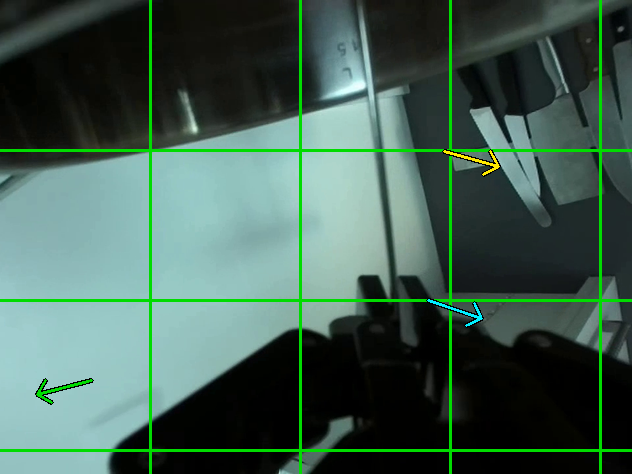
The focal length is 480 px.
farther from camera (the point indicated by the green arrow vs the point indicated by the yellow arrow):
point indicated by the yellow arrow
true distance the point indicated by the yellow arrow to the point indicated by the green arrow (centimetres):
79.2
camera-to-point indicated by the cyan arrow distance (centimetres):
86.8
